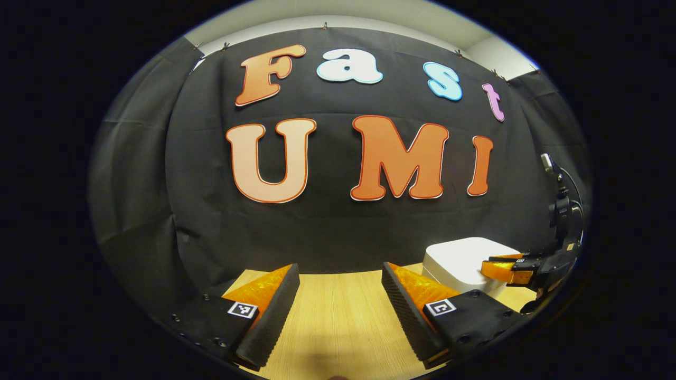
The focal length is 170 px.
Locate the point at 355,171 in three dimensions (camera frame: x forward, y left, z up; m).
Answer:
(0.522, -0.059, 0.077)

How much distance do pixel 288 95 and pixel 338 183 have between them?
1.298ft

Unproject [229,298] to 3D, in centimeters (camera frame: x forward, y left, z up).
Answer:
(6.7, 6.5, -7.2)

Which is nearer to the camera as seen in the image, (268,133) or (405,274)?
(405,274)

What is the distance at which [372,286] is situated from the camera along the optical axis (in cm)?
50.4

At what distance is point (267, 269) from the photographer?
576mm

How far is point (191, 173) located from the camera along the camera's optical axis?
438 millimetres

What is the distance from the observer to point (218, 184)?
514 millimetres

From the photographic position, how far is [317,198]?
533mm

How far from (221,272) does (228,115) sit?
0.70m

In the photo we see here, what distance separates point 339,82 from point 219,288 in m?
1.00

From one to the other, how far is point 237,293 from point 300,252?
20.49 inches

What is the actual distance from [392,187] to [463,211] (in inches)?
14.14

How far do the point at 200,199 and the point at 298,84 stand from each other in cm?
58.5

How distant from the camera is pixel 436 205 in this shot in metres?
0.55

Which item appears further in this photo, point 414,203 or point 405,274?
point 414,203

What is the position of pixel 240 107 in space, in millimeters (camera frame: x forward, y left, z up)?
(477, 361, 365)

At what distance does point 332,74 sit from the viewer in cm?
46.8

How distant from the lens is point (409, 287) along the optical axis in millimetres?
90

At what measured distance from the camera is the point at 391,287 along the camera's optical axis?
4.07 inches

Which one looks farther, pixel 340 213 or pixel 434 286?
pixel 340 213
